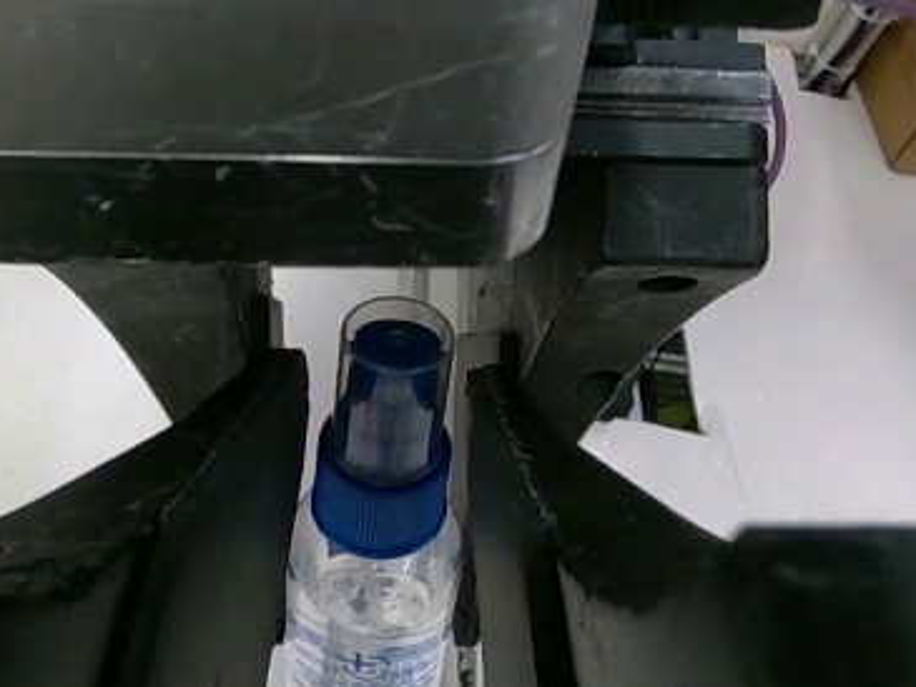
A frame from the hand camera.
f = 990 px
Quick one: fingertip distance to the bottle seen at column 375, row 555? Reply in plain English. Around 3.3 centimeters to the bottle seen at column 375, row 555.
